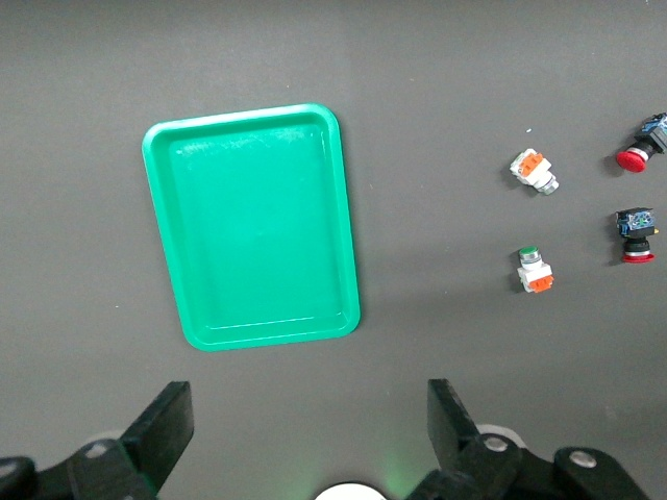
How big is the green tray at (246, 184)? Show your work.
True size: about 32.9 cm
Edges: (237, 112), (266, 344)
Apparent size = sqrt((266 - 237)^2 + (344 - 112)^2) = 234 px
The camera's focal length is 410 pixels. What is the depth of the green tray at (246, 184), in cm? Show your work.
Distance from the camera = focal length * true size / apparent size = 410 * 32.9 / 234 = 57.6 cm
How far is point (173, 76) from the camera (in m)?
0.537
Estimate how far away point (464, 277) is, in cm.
60.9
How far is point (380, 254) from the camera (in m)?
0.598
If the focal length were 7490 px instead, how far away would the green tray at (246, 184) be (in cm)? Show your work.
Distance from the camera = focal length * true size / apparent size = 7490 * 32.9 / 234 = 1053.1 cm
